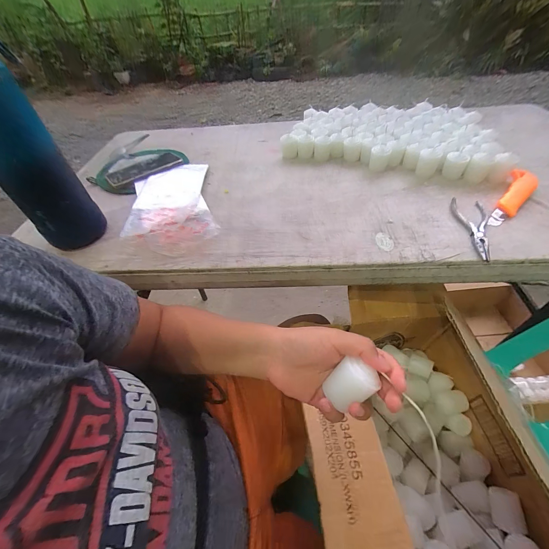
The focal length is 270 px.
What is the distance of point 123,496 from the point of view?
19.8 cm

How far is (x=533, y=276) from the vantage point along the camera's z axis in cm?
40.1

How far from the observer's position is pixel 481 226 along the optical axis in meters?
0.421

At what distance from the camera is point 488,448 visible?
0.431m

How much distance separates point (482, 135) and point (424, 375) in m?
0.505

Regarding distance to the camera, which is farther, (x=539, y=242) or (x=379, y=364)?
(x=539, y=242)

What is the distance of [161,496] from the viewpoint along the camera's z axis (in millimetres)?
239

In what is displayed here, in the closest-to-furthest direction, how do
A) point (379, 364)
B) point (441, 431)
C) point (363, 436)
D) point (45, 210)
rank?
point (379, 364), point (363, 436), point (45, 210), point (441, 431)

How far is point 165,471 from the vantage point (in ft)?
0.837

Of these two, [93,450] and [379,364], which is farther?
[379,364]

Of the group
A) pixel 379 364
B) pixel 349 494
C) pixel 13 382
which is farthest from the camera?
pixel 349 494

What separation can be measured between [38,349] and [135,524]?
0.146 meters

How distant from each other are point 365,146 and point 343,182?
120mm

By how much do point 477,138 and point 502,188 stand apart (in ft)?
0.447

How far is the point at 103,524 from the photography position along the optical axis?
182mm

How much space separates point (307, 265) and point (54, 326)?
29.8 cm

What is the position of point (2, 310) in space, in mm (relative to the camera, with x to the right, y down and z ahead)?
(-177, 23, 175)

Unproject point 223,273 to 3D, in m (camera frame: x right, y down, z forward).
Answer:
(-0.078, -0.001, 0.411)

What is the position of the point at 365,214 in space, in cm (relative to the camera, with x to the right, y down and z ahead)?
(15.6, -10.3, 46.5)

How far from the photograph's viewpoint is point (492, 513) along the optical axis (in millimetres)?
385

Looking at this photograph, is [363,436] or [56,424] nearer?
[56,424]

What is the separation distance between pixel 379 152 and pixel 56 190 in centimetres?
57.1

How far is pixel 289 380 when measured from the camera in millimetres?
263
